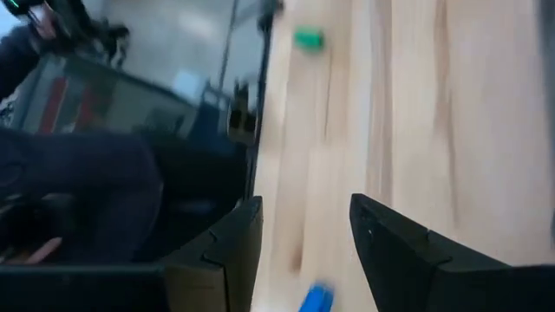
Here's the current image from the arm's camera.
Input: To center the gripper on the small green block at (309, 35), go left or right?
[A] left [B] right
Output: B
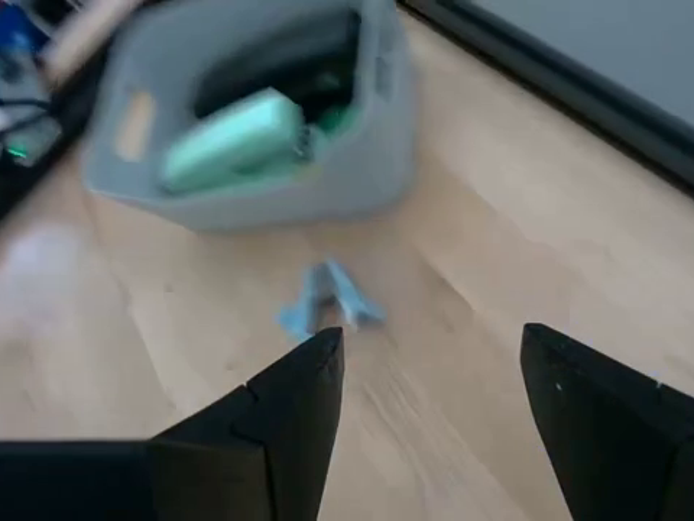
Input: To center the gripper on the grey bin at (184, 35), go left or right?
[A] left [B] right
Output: A
